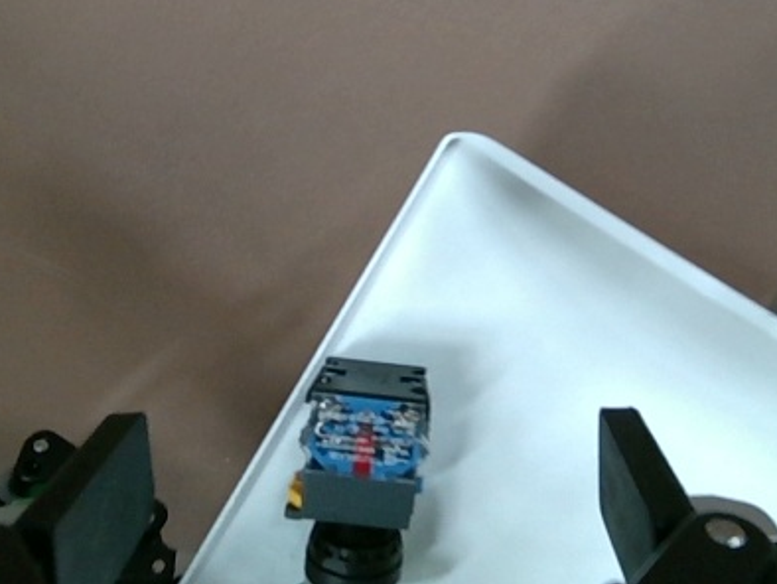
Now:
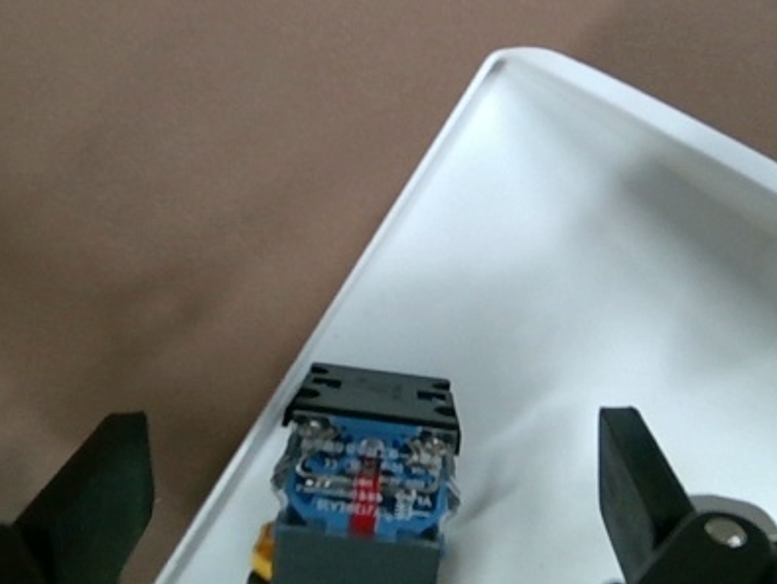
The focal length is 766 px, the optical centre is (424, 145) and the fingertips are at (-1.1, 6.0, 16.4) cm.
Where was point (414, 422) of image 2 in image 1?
[396, 398]
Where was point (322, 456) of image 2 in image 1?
[333, 423]
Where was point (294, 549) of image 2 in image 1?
[316, 486]
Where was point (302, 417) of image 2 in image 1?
[318, 396]
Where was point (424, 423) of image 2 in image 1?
[403, 399]
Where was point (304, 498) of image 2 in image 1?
[322, 451]
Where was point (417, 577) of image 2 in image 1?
[400, 504]
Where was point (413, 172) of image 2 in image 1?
[393, 219]
